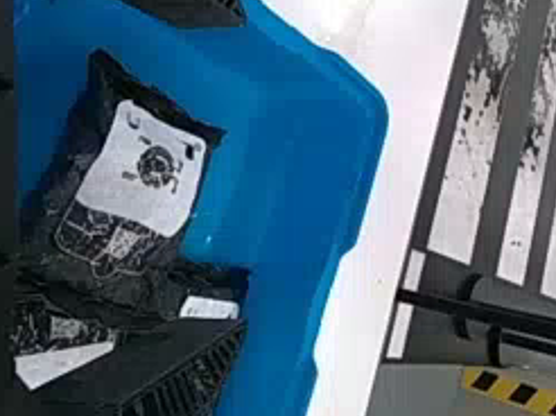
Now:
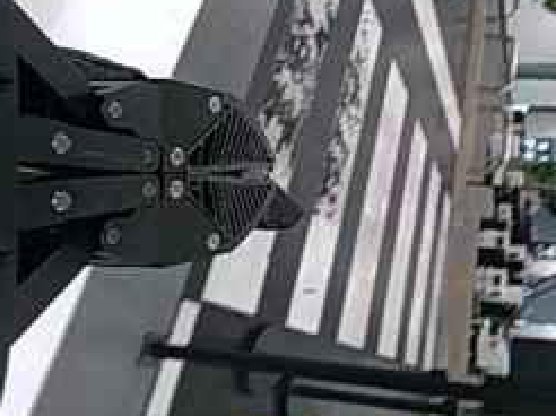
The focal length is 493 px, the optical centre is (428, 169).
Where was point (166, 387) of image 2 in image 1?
[401, 326]
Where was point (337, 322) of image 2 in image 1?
[541, 275]
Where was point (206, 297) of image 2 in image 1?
[430, 246]
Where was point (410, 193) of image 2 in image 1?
out of view
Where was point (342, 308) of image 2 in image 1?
[545, 262]
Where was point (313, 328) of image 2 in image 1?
[519, 280]
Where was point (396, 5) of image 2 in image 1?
out of view
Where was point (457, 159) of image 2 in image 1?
out of view
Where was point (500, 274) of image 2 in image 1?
out of view
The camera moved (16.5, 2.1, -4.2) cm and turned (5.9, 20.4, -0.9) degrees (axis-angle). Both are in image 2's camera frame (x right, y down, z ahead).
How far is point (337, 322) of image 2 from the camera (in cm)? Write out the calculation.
In image 1: (541, 275)
Lens distortion: small
Without the rotation = (541, 275) rotated by (-5.9, -20.4, 0.9) degrees = (362, 328)
Disparity in x = 362 - 337 = 25 px
Pixels from centre = 362 - 428 = -66 px
Depth = (focal length · move right - pixels from centre · move ahead) / disparity = (493 · 16.5 - (-66) · (-4.2)) / 25 = (8134.5 - 277.2) / 25 = 7857.3 / 25 = 314.3 cm
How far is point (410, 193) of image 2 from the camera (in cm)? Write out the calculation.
In image 1: out of view, so can't triangulate
Depth by eye ≈ 476.1 cm
